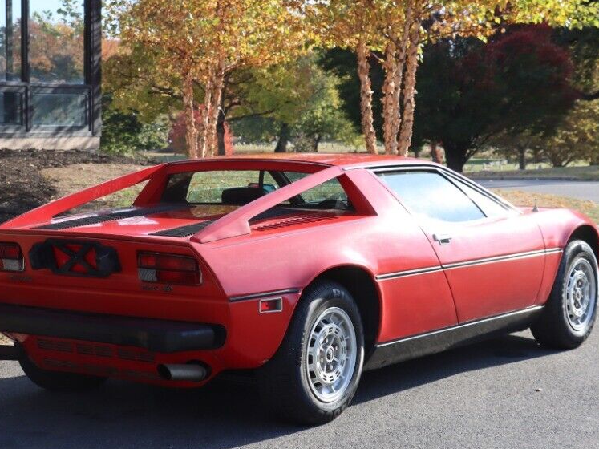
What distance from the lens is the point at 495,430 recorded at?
543 centimetres

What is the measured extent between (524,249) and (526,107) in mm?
36845

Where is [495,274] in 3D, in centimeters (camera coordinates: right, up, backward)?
(127, -32, -677)

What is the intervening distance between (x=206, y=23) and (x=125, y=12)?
511cm

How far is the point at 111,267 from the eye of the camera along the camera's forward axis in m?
5.30

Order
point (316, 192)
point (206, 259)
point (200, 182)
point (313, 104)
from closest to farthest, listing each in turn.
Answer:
point (206, 259), point (316, 192), point (200, 182), point (313, 104)

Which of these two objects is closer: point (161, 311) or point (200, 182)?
point (161, 311)

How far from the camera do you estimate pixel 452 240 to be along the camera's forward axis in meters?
6.49

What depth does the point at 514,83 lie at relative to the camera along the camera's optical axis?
41835 mm

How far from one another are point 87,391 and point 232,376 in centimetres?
137

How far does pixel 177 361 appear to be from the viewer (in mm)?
5294

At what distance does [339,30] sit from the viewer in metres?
17.1

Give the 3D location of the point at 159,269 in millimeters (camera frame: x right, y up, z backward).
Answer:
(-697, -225, -5188)

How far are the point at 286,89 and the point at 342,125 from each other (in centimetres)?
1932

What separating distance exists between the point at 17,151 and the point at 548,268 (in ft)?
44.0

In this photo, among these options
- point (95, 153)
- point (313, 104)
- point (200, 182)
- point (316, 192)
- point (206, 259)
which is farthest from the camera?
point (313, 104)

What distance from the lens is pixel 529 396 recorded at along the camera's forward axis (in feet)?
20.3

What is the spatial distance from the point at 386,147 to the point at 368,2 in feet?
9.04

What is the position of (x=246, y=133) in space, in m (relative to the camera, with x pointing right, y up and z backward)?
(-3.83, 6.59, -75.83)

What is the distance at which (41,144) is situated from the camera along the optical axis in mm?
19864

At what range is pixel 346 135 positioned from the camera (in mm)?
70524

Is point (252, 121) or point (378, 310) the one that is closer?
point (378, 310)
